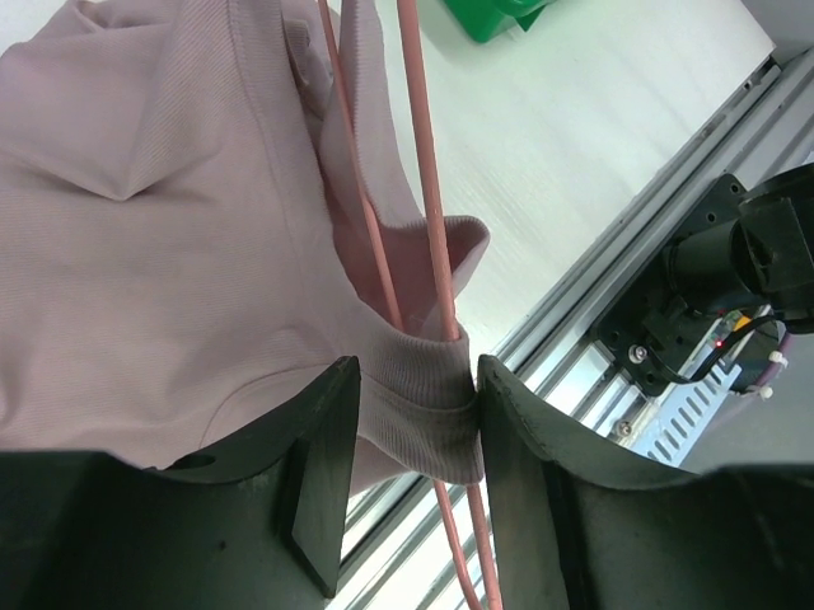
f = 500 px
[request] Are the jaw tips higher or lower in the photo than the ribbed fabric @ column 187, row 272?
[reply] Lower.
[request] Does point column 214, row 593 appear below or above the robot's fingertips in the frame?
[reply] Below.
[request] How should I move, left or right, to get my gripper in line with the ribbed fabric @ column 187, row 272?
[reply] Left.
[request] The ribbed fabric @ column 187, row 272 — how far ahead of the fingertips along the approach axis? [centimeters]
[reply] 9.7 centimeters.
